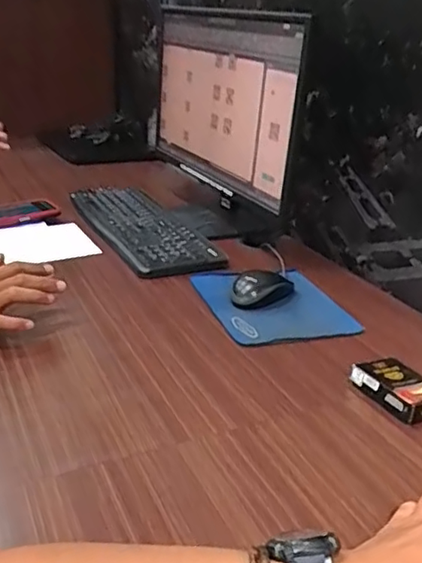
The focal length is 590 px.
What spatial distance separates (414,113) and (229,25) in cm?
37.6

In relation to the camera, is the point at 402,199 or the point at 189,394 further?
the point at 402,199

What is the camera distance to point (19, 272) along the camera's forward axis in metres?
0.72

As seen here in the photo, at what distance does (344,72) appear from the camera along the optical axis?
1.00 m

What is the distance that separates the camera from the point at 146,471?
1.672 ft

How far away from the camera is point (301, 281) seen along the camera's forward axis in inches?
35.38

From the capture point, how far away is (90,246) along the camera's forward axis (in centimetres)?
109.8

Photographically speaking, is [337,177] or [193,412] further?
[337,177]

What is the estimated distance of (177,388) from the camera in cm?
62.5

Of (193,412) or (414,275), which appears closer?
(193,412)

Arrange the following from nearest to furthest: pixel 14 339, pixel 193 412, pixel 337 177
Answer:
pixel 193 412, pixel 14 339, pixel 337 177

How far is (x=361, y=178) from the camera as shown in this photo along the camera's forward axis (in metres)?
0.98

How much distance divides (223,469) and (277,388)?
136 millimetres

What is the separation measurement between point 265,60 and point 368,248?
0.33 metres

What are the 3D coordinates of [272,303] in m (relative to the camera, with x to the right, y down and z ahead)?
(0.083, 0.031, 0.806)

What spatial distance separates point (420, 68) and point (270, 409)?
529 millimetres

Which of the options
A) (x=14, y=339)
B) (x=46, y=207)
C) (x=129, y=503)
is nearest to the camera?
(x=129, y=503)

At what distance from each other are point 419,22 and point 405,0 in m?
0.04

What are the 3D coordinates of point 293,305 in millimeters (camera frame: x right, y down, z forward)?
(113, 33, 811)

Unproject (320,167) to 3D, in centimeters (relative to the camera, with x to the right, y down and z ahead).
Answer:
(19.3, -19.9, 106.6)

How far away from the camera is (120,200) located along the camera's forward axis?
1.22 m

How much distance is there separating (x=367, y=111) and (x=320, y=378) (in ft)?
1.56

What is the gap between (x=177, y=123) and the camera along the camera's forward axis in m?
1.27
